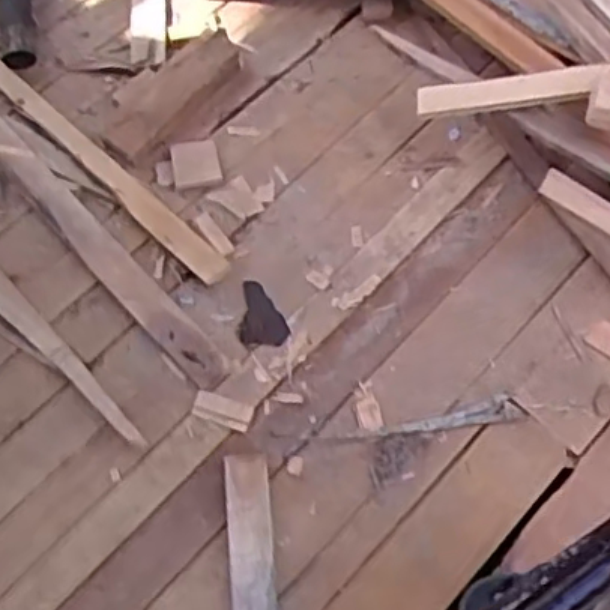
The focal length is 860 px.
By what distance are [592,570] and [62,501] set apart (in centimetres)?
102.3

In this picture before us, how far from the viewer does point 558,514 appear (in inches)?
47.10

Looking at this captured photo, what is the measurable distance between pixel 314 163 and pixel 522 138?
0.341 m

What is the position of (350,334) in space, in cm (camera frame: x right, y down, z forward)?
(7.0, 4.5, 131.4)

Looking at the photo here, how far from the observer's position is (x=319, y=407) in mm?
1245

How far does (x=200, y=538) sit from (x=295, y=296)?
15.72 inches

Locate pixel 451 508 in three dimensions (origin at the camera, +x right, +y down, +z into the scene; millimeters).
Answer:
(205, 286, 1200)

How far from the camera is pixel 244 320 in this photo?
131.0cm

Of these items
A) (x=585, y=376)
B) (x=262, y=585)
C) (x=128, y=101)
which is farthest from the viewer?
(x=128, y=101)

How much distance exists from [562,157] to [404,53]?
0.990ft

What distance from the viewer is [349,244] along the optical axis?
137.6cm

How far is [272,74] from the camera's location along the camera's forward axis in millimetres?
1503

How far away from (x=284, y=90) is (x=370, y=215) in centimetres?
28.3

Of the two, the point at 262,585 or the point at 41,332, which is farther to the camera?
the point at 41,332

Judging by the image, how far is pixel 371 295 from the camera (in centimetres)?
133.7

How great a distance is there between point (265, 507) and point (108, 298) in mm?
399

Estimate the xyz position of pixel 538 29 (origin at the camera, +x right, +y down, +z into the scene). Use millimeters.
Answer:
(367, -433, 1383)

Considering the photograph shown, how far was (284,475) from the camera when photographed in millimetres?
1208

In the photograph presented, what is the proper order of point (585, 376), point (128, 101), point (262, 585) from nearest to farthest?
point (262, 585)
point (585, 376)
point (128, 101)

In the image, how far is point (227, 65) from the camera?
149.1cm

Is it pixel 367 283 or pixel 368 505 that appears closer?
pixel 368 505

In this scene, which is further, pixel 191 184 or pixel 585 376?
pixel 191 184

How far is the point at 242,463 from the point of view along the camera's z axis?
3.951 ft
